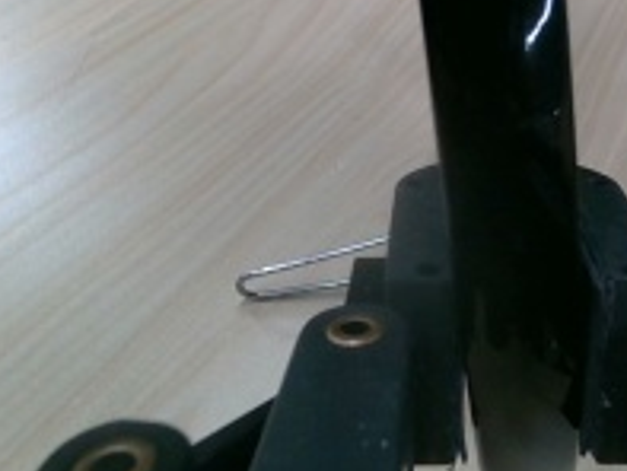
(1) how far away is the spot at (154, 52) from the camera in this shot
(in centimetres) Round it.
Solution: Roughly 32 centimetres.
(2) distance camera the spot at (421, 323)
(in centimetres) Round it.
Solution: About 8 centimetres.
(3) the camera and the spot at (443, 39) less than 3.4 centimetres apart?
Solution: no
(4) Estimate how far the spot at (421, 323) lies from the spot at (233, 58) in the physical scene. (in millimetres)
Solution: Around 263 millimetres, point to point.
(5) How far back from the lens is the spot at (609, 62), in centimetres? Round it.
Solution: Around 31 centimetres.
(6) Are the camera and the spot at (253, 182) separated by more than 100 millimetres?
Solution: yes
